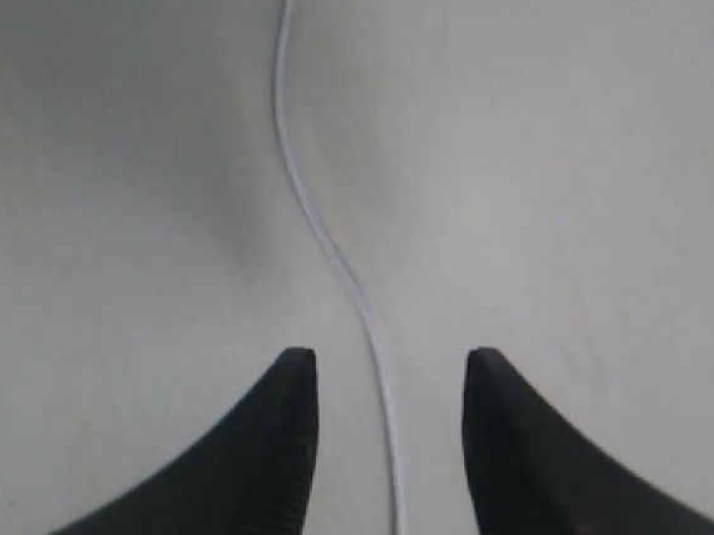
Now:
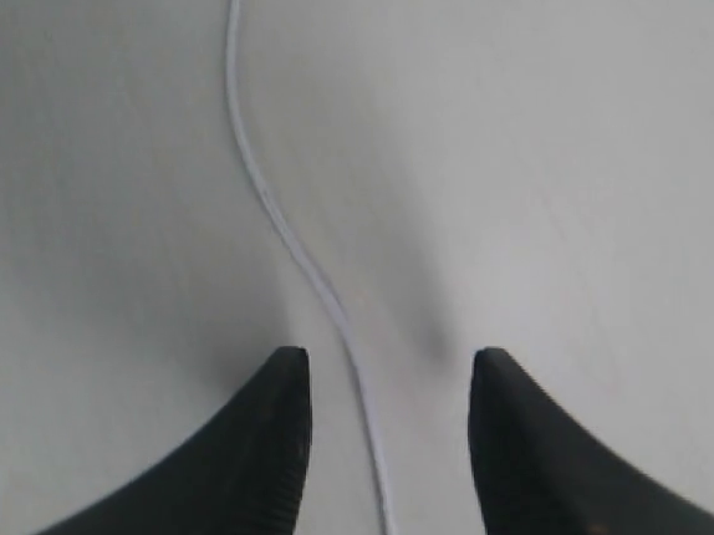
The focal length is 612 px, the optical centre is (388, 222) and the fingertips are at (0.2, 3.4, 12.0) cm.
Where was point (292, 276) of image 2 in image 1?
[324, 272]
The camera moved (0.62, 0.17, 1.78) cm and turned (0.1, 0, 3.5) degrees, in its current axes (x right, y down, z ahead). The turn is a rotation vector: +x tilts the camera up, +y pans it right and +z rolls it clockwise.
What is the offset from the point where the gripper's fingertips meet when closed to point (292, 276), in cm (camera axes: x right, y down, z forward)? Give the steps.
In image 1: (324, 272)
Lens distortion: small
Corrected for the turn = (324, 272) rotated by (-0.1, 0, -3.5) degrees = (327, 277)
Disparity in x = 327 - 292 = 35 px
Pixels from centre = 327 - 388 = -61 px
Depth = (focal length * move right - pixels from centre * move ahead) / disparity = (612 * 0.62 - (-61) * 1.78) / 35 = (379.44 - (-108.58)) / 35 = 488.02 / 35 = 13.9 cm
Right of the camera = (x - centre x) * depth / focal length = (292 - 388) * 13.9 / 612 = -2.2 cm
Down from the camera = (y - centre y) * depth / focal length = (276 - 222) * 13.9 / 612 = 1.2 cm
Offset = (right, down, depth) - fingertips = (-2.2, 1.2, 13.9) - (0.2, 3.4, 12.0) = (-2.4, -2.2, 1.9) cm
Would the fingertips close on that exact spot? no
